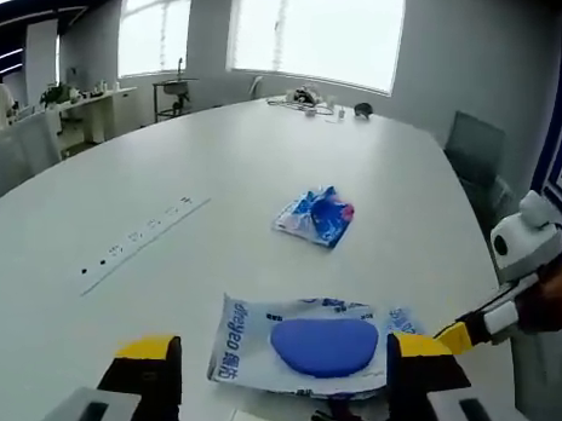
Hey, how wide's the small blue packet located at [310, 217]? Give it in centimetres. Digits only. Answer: 11
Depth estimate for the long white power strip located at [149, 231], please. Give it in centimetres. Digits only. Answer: 37
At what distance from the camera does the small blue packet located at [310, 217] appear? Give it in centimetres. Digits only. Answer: 39
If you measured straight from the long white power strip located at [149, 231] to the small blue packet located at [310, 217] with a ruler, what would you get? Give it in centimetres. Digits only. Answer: 26
